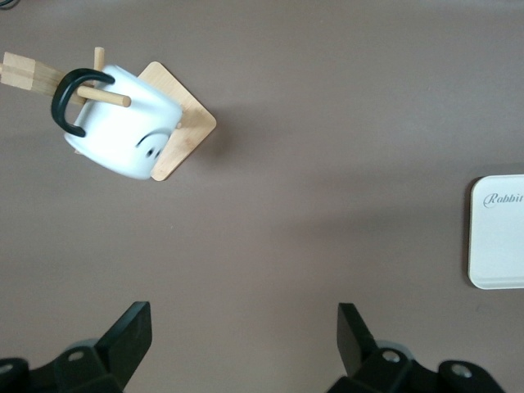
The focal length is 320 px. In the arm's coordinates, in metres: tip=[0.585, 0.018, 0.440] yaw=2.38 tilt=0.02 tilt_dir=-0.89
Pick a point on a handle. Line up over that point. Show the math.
Handle: pixel (80, 75)
Going straight down, the gripper lands at: (263, 212)
Offset right in the picture ≈ -0.146 m
Offset up in the picture ≈ 0.162 m
Picture right, in the arm's axes = (cos(yaw), sin(yaw)) = (cos(2.38), sin(2.38)) = (-0.724, 0.690)
Picture up, in the arm's axes = (-sin(yaw), cos(yaw)) = (-0.690, -0.724)
Move = offset right × picture right + offset up × picture up = -0.146 × (-0.724, 0.690) + 0.162 × (-0.690, -0.724) = (-0.006, -0.218) m
Goal = tip + move = (0.585, 0.018) + (-0.006, -0.218) = (0.579, -0.200) m
Distance to move = √((-0.006)² + (-0.218)²) = 0.218 m
Lined up before moving (within 0.02 m)? 0.218 ≥ 0.02, so no
